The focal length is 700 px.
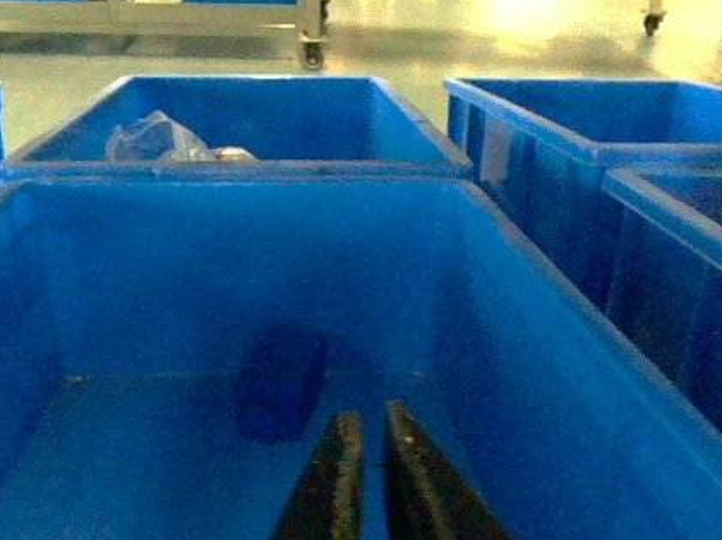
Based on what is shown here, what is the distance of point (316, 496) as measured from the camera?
0.08m

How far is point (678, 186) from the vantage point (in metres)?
0.52

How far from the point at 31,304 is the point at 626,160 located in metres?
0.43

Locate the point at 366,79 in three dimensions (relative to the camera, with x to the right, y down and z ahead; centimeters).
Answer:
(0.5, -24.8, 91.3)

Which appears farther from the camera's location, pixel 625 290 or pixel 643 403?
pixel 625 290

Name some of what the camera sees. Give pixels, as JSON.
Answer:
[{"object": "clear plastic bag", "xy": [156, 136]}]

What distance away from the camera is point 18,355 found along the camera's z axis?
1.390 feet

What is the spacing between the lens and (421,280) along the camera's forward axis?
0.51m

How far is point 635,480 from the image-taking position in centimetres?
24.7

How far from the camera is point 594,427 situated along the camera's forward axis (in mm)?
278

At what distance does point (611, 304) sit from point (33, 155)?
1.451 feet

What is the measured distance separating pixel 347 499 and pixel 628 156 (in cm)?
50.2

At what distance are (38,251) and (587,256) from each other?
405 mm

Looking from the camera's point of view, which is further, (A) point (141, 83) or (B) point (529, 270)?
(A) point (141, 83)

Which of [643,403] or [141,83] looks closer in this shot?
[643,403]

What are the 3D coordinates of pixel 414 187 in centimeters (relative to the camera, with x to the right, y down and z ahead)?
(3.6, -5.7, 48.5)

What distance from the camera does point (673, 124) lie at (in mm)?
985

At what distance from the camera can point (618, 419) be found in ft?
0.85
